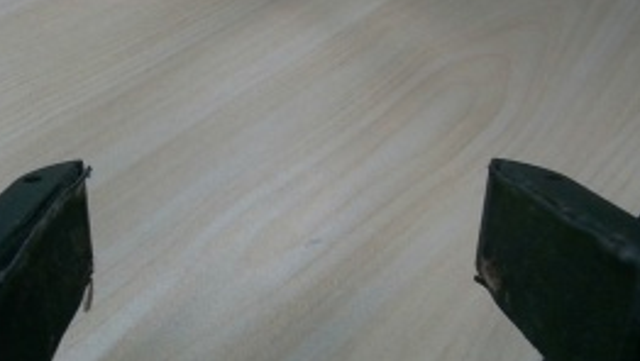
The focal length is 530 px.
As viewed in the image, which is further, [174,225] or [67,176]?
[174,225]

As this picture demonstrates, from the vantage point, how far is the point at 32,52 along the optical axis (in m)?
0.163

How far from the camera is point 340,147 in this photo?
16.6 centimetres

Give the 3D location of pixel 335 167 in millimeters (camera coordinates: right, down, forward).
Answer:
(4, -4, 161)

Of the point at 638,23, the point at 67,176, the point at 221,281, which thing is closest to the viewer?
the point at 67,176

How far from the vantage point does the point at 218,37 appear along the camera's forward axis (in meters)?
0.183

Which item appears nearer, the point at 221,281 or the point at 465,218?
the point at 221,281

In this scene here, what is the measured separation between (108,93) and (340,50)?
0.082 meters

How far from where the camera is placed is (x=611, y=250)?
0.241 feet

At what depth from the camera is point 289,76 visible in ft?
0.586

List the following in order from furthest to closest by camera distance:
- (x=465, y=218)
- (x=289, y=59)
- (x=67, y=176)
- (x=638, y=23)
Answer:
(x=638, y=23) > (x=289, y=59) > (x=465, y=218) > (x=67, y=176)

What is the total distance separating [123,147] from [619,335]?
12.5 cm

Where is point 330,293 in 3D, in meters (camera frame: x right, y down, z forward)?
(0.002, 0.029, 0.138)

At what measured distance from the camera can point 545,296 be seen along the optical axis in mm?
86

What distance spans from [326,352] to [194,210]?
0.164 feet

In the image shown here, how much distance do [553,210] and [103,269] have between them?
101 mm

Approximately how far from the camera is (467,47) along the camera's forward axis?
0.205 m

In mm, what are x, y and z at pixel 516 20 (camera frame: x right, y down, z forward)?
(77, -64, 219)

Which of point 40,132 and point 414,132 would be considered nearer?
point 40,132

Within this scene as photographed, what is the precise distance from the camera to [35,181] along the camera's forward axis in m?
0.082

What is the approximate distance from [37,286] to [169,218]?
0.068 meters

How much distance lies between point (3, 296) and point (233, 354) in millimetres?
70

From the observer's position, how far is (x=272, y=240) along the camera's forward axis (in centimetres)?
14.3
